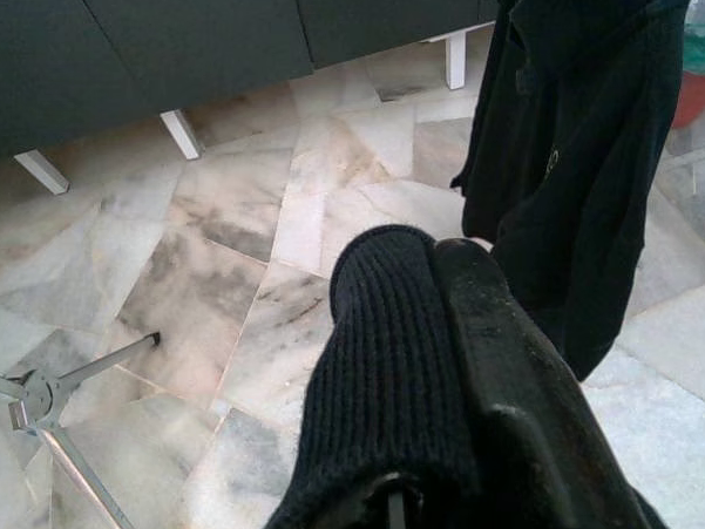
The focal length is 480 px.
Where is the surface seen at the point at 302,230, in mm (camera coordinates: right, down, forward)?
(-110, -77, 1059)

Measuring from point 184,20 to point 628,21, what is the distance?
0.833 meters

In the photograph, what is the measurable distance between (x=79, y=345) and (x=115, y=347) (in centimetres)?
8.9

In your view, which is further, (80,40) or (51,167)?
(51,167)

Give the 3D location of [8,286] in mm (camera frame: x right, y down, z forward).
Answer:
(-817, 53, 1114)

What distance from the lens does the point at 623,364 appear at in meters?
0.801

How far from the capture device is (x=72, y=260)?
1121 millimetres

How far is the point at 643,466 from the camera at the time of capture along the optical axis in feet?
2.364

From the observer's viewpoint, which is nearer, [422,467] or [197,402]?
[422,467]

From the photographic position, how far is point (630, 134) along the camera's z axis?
0.309 metres

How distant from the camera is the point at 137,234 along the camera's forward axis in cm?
113.4

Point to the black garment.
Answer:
[380,374]

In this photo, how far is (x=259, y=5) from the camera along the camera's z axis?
0.886m

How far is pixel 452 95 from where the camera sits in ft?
3.929

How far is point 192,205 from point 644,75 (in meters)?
1.033

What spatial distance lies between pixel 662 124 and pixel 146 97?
0.980 m

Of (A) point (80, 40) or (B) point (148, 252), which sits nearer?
(A) point (80, 40)

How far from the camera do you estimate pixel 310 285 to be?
3.222 feet
